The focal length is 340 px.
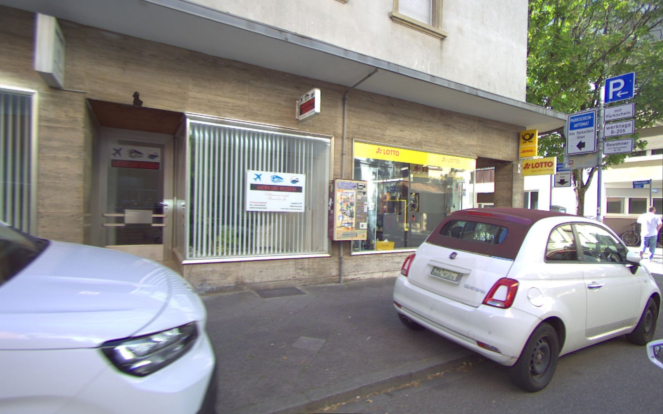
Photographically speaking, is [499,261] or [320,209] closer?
[499,261]

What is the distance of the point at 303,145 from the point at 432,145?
281 centimetres

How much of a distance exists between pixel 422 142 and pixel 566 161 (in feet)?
8.98

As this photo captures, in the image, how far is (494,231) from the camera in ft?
10.9

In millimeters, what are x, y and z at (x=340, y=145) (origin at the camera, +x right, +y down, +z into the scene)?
(122, -1120, 6175)

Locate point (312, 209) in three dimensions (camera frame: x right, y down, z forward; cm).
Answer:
(-43, 1, 675)

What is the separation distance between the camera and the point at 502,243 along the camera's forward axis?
3.12 m

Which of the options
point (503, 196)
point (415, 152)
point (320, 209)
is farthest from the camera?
point (503, 196)

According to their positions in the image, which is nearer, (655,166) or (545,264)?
(545,264)

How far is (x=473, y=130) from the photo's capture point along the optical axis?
8.11 metres

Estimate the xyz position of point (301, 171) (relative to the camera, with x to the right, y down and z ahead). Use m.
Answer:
(-0.57, -0.65, 6.06)

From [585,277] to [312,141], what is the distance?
488 cm

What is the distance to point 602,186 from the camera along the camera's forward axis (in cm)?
1785

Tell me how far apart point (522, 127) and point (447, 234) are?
677 cm

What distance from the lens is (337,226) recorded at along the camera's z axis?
5873 mm

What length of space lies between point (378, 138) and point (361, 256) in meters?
2.24

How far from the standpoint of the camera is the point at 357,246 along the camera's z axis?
256 inches

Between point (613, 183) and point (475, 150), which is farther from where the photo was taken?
point (613, 183)

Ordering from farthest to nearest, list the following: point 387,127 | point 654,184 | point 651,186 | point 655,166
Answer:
1. point 654,184
2. point 655,166
3. point 651,186
4. point 387,127

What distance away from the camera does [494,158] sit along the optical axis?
8911 mm

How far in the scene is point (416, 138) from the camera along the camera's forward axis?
7.19m

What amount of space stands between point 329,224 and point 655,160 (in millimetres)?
18097

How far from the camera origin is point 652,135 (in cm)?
1594
